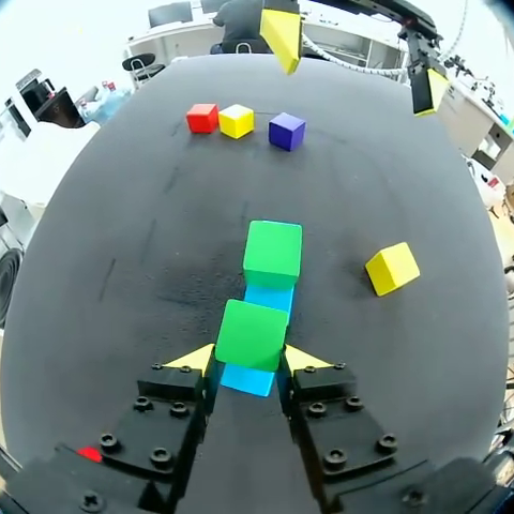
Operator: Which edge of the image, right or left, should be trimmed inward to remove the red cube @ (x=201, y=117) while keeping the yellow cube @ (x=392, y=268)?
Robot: left
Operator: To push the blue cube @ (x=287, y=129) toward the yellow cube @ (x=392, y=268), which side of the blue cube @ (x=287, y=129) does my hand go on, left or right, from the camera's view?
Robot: left
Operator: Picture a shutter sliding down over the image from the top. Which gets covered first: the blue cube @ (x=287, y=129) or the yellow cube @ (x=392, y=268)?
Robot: the blue cube
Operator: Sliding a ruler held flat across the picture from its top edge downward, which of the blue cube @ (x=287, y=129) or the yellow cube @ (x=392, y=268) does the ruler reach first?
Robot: the blue cube
